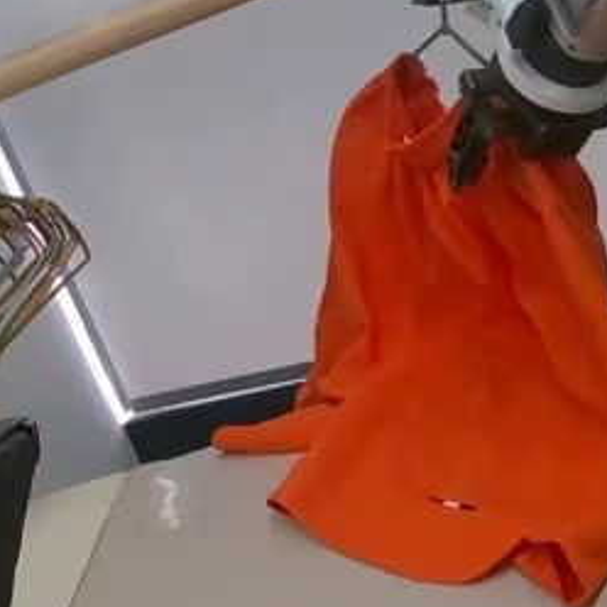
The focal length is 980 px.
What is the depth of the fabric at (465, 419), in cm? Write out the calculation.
Actual span ≈ 24.5 cm
Opposite edges: (403, 574), (569, 161)
Apparent span = sqrt((569 - 403)^2 + (574 - 161)^2) = 445 px
Depth = focal length * actual span / apparent span = 980 * 24.5 / 445 = 54.0 cm
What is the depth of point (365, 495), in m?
0.561
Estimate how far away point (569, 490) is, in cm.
49.5
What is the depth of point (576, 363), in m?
0.534
